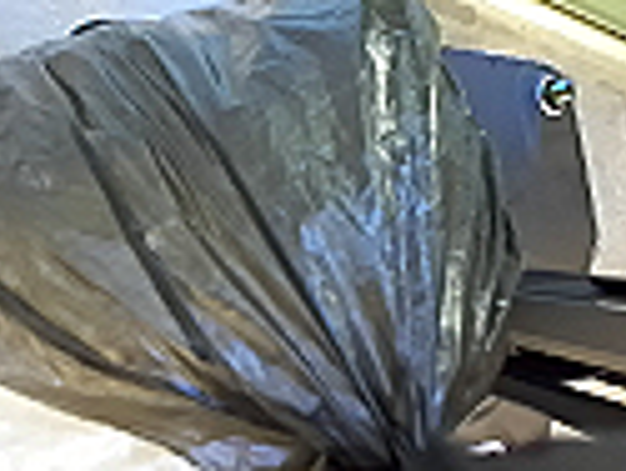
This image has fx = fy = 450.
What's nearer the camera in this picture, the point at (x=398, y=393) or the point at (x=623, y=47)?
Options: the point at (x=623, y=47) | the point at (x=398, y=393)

the point at (x=398, y=393)

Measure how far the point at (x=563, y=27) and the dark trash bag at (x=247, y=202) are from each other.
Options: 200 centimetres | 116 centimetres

116 centimetres

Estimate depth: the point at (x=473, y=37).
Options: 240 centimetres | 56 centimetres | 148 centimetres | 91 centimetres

91 centimetres

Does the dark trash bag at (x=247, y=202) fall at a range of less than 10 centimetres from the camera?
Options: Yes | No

No

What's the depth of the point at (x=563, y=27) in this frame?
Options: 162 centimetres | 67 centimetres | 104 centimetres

104 centimetres

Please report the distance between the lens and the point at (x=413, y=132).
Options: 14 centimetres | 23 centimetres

14 centimetres

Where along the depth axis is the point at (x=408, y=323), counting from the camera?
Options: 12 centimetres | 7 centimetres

12 centimetres

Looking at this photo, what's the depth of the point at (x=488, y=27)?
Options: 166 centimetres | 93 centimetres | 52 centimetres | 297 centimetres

93 centimetres

